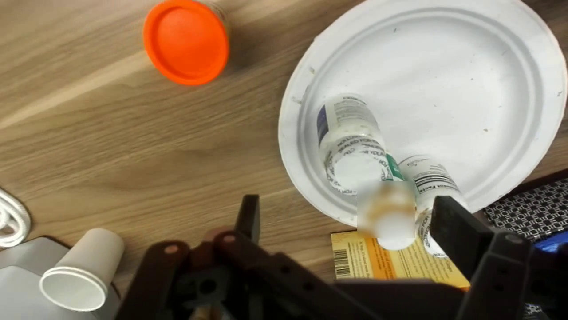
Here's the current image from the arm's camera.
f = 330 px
Question: So how far is point (350, 173) from the plate at (439, 98)? Round it.
Answer: ~12 cm

Question: Which one's further back, point (436, 43) or point (198, 141)?
Answer: The farther one is point (198, 141).

Question: How far is the plate at (439, 98) from where the picture was taken? Round it.
Answer: I'd say 27 cm.

Question: Measure how much further back point (481, 186) is relative to point (331, 160). Round it.
Answer: Estimated 9 cm.

Question: depth of point (350, 173)
Round it.
Answer: Depth: 21 cm.

Question: Is the separation between point (317, 285) and the camera under 16 cm? (yes/no)
Answer: yes

